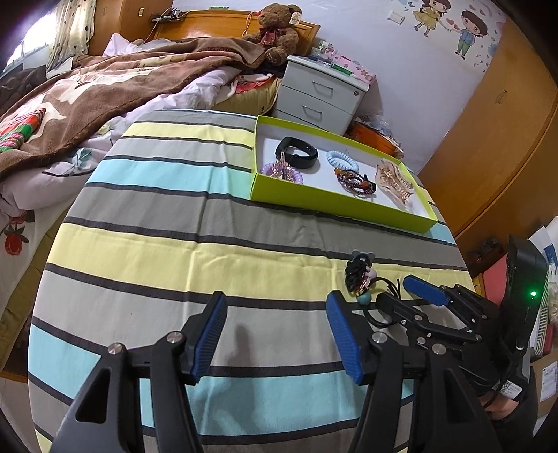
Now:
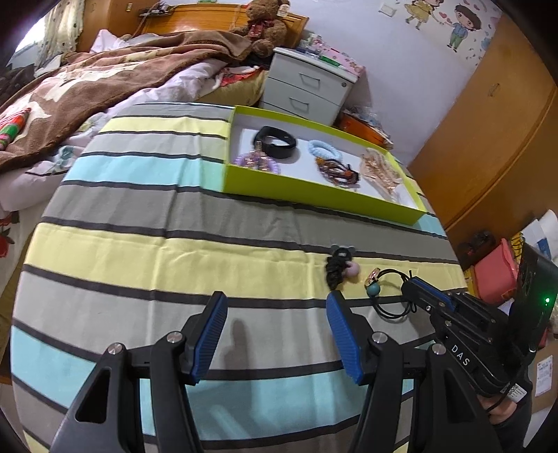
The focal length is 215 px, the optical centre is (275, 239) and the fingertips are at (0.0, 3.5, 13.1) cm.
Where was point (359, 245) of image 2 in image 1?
[377, 252]
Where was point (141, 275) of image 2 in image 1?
[174, 278]
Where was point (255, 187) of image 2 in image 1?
[281, 196]
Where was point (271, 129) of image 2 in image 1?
[293, 140]
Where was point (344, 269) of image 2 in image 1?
[363, 272]
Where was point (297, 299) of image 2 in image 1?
[322, 302]
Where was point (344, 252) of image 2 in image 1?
[364, 258]
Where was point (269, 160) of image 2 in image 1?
[293, 170]
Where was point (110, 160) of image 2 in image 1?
[135, 164]
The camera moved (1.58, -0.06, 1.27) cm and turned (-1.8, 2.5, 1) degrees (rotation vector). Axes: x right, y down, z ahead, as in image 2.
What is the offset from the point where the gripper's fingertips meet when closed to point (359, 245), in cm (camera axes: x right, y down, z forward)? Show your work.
Match in image 1: (377, 252)
Lens distortion: small
With the camera's turn undone = (377, 252) rotated by (1.8, -2.5, -1) degrees = (366, 243)
Shift in x = 366 − 359 = 7 px, too small to triangulate
Depth ≈ 21.9 cm
Right of the camera ≈ 9.0 cm
Down from the camera ≈ 0.6 cm
From the fingertips = (right, down, depth) − fingertips = (9.0, 0.6, 21.9) − (0.0, 3.5, 13.1) = (9.0, -2.9, 8.8) cm
Would the fingertips close on that exact spot? no
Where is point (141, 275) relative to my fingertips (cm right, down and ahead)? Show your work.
Match in image 1: (174, 278)
Lens distortion: too large to triangulate
Depth ≈ 13.3 cm
Right of the camera ≈ -9.8 cm
Down from the camera ≈ 2.6 cm
From the fingertips = (right, down, depth) − fingertips = (-9.8, 2.6, 13.3) − (0.0, 3.5, 13.1) = (-9.8, -0.9, 0.2) cm
Would the fingertips close on that exact spot? no
